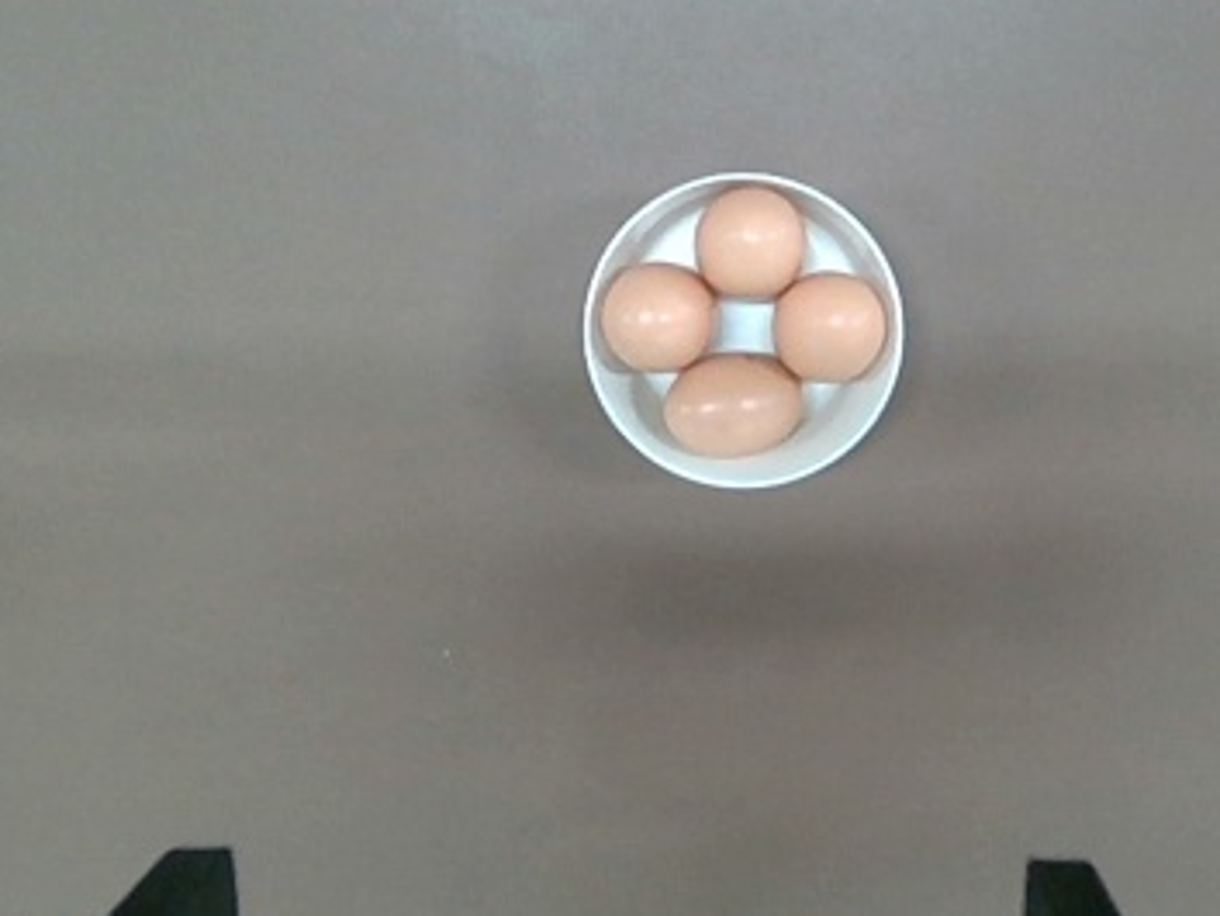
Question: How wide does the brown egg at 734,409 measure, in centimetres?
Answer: The width of the brown egg at 734,409 is 5 cm.

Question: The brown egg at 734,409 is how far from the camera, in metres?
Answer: The brown egg at 734,409 appears at a camera distance of 0.51 m.

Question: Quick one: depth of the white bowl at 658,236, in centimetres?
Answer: The z-distance from the camera to the white bowl at 658,236 is 53 cm.

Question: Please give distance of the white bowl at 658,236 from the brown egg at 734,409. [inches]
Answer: The straight-line distance between the white bowl at 658,236 and the brown egg at 734,409 is 3 in.

